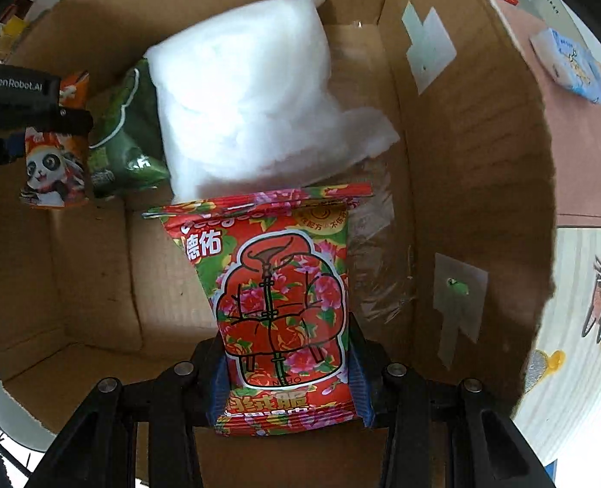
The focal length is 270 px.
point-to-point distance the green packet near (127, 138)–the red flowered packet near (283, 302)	12 cm
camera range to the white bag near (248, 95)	9 cm
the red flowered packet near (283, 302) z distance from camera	9 cm
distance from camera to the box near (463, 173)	9 cm
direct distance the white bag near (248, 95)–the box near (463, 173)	9 cm
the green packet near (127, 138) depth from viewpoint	11 cm
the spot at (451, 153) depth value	10 cm
